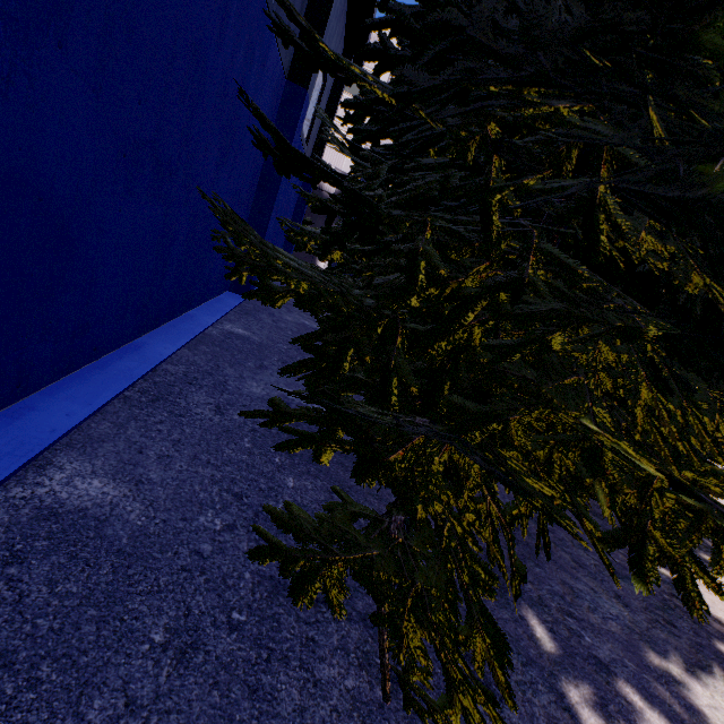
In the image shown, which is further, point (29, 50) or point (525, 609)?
point (525, 609)

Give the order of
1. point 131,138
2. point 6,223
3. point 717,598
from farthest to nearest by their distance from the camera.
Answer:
1. point 717,598
2. point 131,138
3. point 6,223

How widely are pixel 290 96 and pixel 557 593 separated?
33.3 feet

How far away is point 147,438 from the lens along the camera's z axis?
10.8 ft

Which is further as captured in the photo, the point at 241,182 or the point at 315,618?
the point at 241,182

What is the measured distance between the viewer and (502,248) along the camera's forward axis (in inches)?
111

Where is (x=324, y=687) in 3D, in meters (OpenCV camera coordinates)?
(-0.21, 1.78, 1.98)

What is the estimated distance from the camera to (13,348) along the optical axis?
109 inches

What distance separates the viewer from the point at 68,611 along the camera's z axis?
73.6 inches

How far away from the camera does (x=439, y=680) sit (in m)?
2.25

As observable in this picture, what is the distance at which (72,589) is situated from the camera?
6.45 ft

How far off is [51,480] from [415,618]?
2.59 meters

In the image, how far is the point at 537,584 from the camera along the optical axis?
3.42m

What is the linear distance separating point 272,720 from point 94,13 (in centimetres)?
443

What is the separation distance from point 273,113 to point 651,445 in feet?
29.8

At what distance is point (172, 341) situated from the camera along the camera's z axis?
17.4 feet

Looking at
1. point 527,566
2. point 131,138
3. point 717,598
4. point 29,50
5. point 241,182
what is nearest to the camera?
point 29,50

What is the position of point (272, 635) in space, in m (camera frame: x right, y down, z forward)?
(-0.53, 1.61, 2.13)

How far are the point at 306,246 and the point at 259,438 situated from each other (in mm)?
3740

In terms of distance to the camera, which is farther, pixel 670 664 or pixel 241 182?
pixel 241 182

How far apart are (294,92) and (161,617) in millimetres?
9798

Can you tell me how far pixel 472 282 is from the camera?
281cm

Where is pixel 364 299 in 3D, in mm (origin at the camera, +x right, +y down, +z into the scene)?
(27, -603, 3475)
